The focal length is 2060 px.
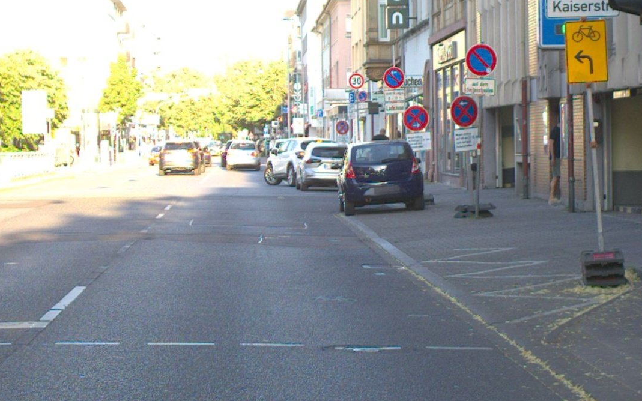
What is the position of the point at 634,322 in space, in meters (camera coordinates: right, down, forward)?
(2.54, 0.98, 16.72)

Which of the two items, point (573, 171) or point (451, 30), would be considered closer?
point (573, 171)

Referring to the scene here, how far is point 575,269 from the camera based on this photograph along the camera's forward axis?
77.3 feet

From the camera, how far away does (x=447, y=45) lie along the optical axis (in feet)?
225

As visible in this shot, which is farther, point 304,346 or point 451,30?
point 451,30

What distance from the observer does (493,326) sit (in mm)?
17398

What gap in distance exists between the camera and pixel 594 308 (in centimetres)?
1848

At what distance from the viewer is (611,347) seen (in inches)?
597

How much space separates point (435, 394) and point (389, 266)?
13382 millimetres

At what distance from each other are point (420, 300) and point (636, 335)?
4500 millimetres

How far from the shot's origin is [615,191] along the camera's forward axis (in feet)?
124

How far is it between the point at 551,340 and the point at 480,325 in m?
1.67

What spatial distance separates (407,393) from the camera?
41.5ft

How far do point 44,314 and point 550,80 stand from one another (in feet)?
91.2

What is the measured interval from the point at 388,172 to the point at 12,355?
93.1 ft

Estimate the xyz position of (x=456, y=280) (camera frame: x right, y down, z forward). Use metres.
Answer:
(1.49, 0.88, 22.72)

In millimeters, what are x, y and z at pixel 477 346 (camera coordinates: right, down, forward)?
(1193, 1101, 15700)

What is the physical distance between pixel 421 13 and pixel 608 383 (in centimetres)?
5902

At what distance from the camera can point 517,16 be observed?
49647 millimetres

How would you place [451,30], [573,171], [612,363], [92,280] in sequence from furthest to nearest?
1. [451,30]
2. [573,171]
3. [92,280]
4. [612,363]

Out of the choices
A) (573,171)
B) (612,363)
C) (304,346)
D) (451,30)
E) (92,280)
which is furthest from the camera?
(451,30)

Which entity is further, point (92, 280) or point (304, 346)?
point (92, 280)

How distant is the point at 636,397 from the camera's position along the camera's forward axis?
12420 millimetres
